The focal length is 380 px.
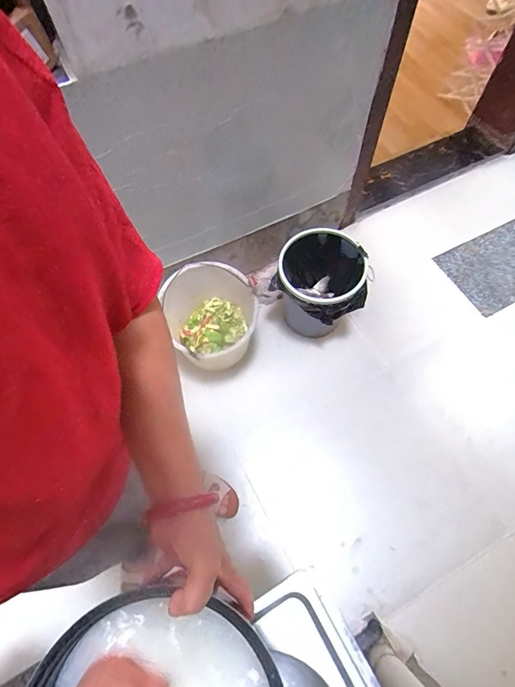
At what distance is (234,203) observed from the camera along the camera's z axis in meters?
1.238

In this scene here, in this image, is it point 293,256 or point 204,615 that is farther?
point 293,256

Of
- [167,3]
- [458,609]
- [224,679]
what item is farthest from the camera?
[458,609]

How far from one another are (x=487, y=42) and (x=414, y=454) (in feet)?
4.687

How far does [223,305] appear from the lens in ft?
4.215

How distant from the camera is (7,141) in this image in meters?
0.172

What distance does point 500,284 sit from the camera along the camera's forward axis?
4.261 feet

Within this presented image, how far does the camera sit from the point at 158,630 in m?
0.338

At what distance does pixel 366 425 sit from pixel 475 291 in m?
0.603

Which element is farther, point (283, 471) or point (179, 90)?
point (283, 471)

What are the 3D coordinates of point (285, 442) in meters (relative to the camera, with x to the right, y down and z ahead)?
(0.090, 0.319, 1.221)

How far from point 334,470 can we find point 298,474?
11.4 centimetres

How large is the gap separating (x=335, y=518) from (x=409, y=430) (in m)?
0.370

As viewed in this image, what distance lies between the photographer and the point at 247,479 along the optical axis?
1.134 meters

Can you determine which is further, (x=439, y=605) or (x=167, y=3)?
(x=439, y=605)

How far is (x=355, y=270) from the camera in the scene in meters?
1.200

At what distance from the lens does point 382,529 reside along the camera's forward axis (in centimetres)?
109.0

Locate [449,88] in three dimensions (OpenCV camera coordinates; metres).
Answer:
(0.845, -1.121, 1.670)

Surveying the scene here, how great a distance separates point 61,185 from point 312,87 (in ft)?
3.548

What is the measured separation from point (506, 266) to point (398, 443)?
730 millimetres

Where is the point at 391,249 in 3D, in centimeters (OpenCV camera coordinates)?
(50.4, -35.5, 142.8)

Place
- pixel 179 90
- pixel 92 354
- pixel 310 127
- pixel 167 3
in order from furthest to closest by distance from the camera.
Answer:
pixel 310 127, pixel 179 90, pixel 167 3, pixel 92 354

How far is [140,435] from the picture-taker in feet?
1.170
